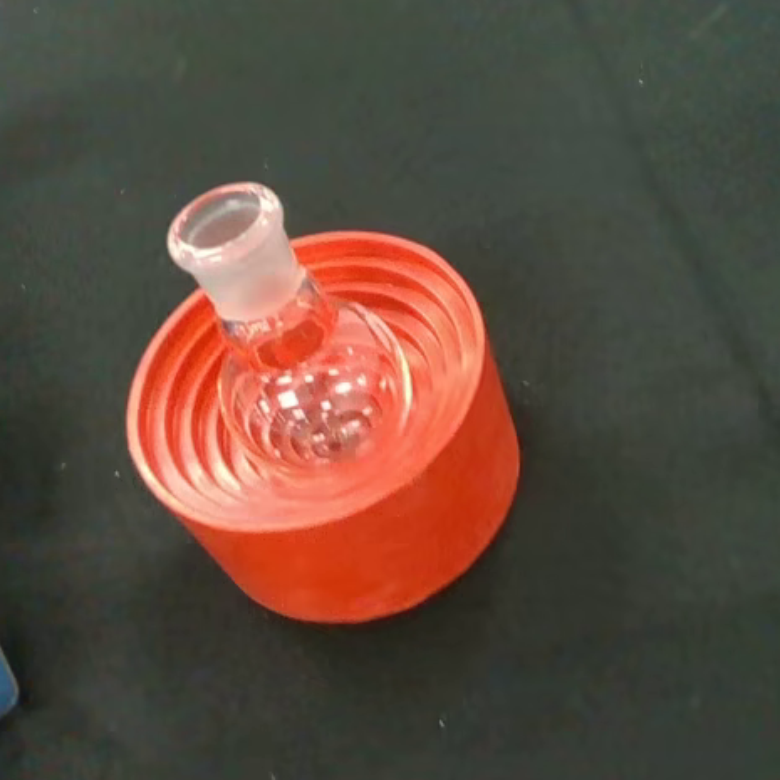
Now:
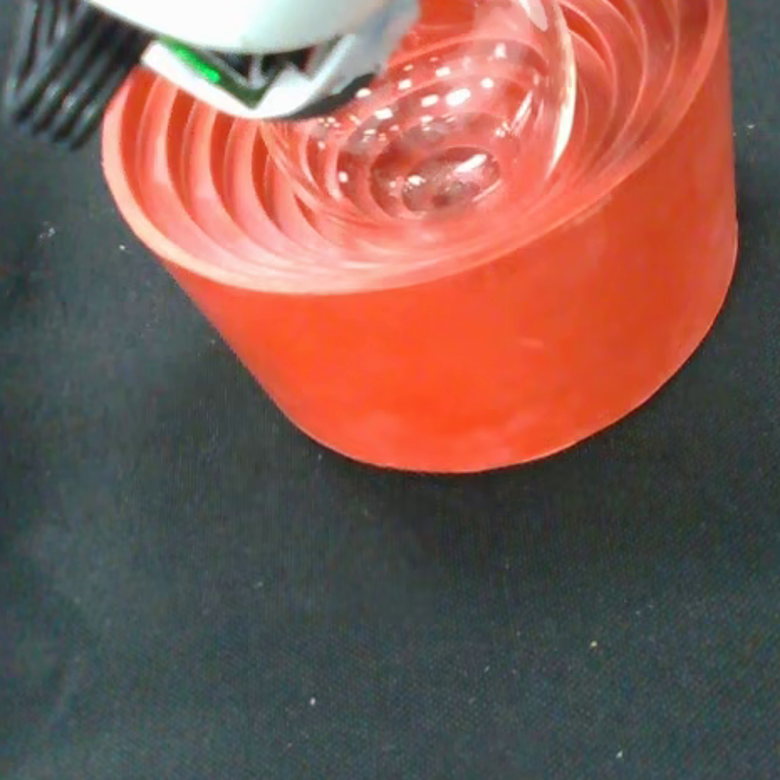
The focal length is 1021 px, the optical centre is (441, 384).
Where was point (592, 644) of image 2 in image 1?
[441, 724]
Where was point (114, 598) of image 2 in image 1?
[136, 722]
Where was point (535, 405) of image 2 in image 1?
[398, 579]
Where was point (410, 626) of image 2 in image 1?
[330, 723]
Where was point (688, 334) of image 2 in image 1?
[489, 525]
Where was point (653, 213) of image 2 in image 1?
[453, 472]
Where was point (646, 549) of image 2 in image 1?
[470, 661]
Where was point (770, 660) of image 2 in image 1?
[541, 722]
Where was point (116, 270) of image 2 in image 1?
[114, 493]
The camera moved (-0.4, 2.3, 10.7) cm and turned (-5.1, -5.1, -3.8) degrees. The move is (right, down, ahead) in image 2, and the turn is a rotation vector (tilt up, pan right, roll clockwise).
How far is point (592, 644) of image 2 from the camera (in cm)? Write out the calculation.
Same point in image 1: (441, 724)
Lens distortion: small
Corrected for the turn = (441, 724) rotated by (5.1, 5.1, 3.8) degrees = (512, 629)
Shift in x = 512 - 592 = -80 px
Pixels from centre = 512 - 441 = 71 px
Depth = (focal length * move right - pixels from centre * move ahead) / shift = (1021 * (-0.4) - 71 * 10.7) / (-80) = (-408.4 - 759.7) / (-80) = -1168.1 / (-80) = 14.6 cm
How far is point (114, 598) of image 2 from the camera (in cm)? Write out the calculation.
Same point in image 1: (136, 722)
Lens distortion: small
Corrected for the turn = (136, 722) rotated by (5.1, 5.1, 3.8) degrees = (221, 601)
Shift in x = 221 - 114 = 107 px
Pixels from centre = 221 - 441 = -220 px
Depth = (focal length * move right - pixels from centre * move ahead) / shift = (1021 * (-0.4) - (-220) * 10.7) / 107 = (-408.4 - (-2354)) / 107 = 1945.6 / 107 = 18.2 cm
